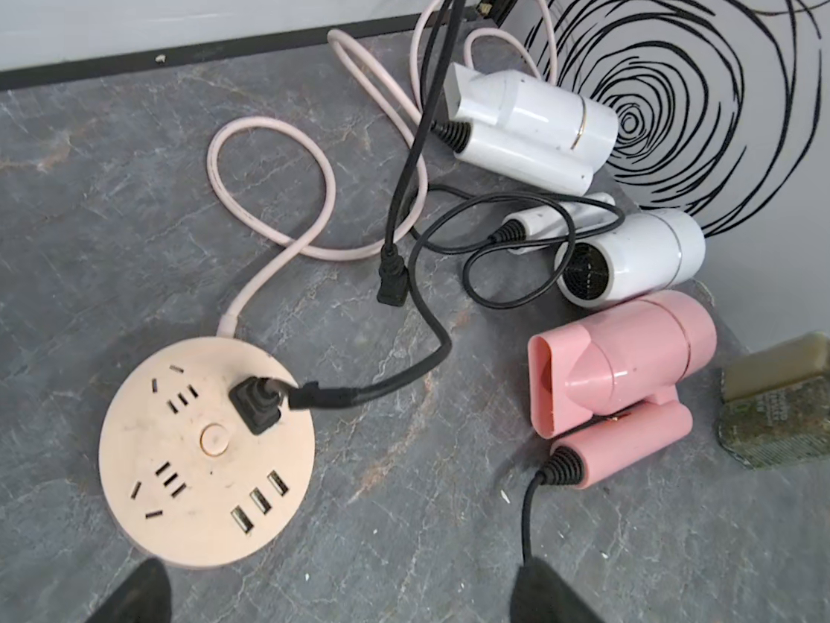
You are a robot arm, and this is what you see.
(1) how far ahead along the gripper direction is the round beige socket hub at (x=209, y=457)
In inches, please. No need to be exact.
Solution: approximately 5in
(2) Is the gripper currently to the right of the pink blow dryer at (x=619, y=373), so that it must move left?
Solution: no
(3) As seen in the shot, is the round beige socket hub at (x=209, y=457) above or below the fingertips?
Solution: above
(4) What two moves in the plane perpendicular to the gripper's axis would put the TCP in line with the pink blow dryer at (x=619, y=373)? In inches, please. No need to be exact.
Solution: 7in right / 4in down
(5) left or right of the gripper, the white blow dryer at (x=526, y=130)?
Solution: right
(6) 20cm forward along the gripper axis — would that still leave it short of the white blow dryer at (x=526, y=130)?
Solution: yes
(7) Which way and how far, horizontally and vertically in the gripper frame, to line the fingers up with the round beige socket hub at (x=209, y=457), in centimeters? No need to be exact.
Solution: 7cm left / 10cm down
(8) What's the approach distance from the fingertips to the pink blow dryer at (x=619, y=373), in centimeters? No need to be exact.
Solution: approximately 22cm
